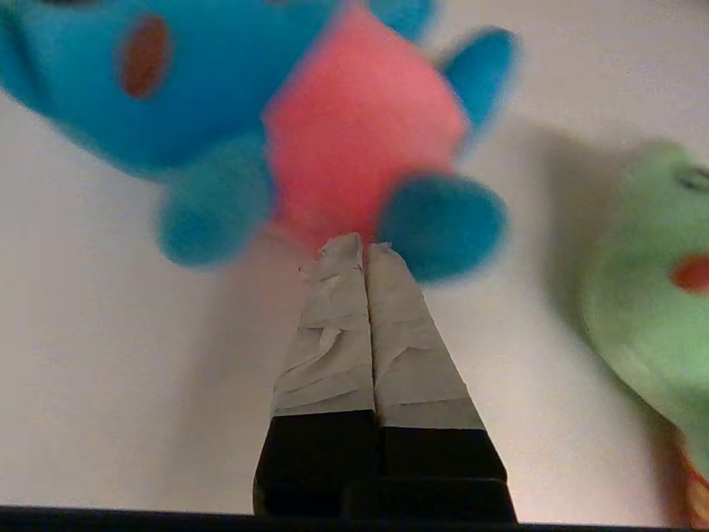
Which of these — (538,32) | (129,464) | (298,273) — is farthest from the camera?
(538,32)

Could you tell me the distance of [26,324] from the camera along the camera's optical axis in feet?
0.530

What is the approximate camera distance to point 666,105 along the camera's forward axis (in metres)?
0.289

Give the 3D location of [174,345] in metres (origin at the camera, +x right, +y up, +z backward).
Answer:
(-0.067, -0.030, -0.173)

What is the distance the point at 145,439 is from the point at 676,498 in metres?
0.210

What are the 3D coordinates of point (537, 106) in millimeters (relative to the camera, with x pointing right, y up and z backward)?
(96, 84, -262)

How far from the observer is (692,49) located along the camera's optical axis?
12.63 inches

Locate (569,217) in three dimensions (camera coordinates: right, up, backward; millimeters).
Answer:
(103, 23, -240)

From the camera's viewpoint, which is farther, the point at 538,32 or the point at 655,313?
the point at 538,32

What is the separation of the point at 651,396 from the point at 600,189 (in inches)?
4.14

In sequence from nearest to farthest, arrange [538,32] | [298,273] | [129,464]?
[129,464] → [298,273] → [538,32]

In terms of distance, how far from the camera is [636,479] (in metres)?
0.201

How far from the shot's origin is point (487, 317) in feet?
0.687

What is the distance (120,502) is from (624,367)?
197mm

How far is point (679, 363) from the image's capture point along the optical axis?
0.599 ft

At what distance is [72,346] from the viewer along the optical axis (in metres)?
0.163

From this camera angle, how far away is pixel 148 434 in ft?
0.526

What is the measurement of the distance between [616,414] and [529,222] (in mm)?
91

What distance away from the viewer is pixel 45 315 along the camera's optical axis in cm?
16.4

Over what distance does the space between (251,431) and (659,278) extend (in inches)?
6.40

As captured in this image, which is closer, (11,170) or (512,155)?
(11,170)

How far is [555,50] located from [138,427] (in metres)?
0.288
